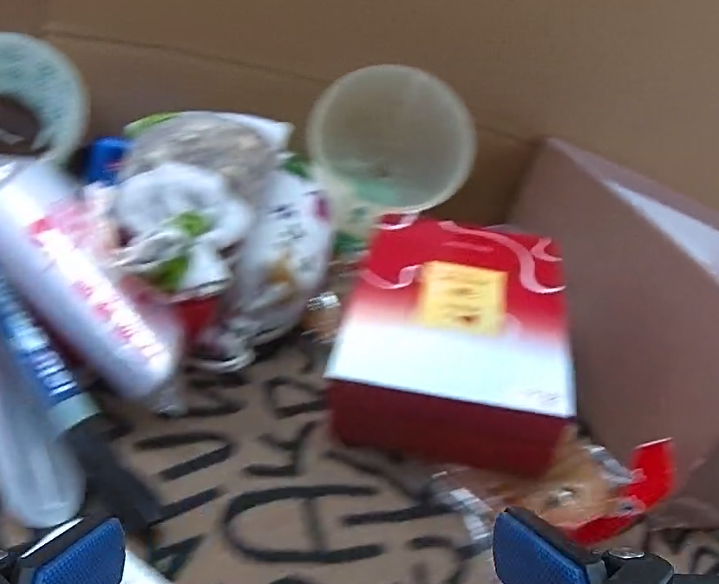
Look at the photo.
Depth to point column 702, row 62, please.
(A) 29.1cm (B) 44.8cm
B

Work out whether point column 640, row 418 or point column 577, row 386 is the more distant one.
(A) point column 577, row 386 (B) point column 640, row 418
A

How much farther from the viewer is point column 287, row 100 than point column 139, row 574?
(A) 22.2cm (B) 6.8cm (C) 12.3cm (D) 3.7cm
A

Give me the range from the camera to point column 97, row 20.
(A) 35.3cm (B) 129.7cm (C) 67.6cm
A

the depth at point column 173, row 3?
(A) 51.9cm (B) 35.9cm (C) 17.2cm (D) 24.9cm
B

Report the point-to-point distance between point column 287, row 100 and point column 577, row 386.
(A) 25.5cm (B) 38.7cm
A

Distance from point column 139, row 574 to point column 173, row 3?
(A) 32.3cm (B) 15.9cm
A

